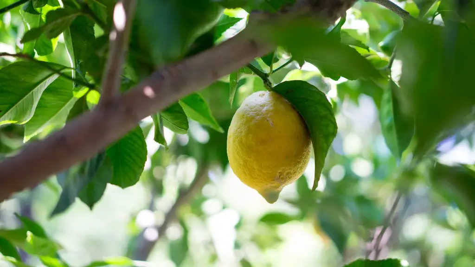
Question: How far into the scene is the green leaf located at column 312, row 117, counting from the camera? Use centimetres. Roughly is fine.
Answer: 57cm

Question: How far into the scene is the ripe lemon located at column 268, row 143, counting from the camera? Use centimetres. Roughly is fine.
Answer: 59cm

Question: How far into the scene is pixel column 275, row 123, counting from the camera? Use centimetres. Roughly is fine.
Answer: 58cm

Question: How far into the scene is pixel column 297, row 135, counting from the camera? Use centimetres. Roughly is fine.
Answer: 58cm

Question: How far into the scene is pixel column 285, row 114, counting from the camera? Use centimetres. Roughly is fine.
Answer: 59cm

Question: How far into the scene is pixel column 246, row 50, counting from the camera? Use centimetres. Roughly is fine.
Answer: 44cm

